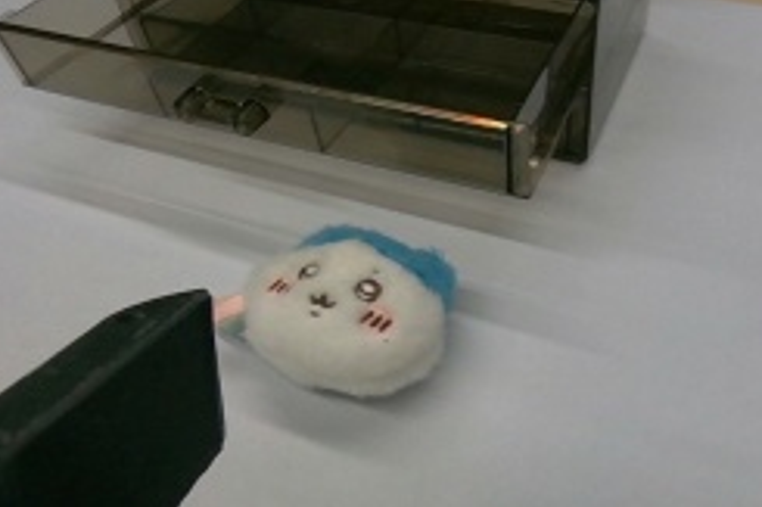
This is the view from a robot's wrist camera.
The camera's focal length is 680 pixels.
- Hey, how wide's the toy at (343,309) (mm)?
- Approx. 44 mm
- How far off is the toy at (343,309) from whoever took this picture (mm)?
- Approx. 191 mm
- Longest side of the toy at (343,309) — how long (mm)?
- Approx. 62 mm
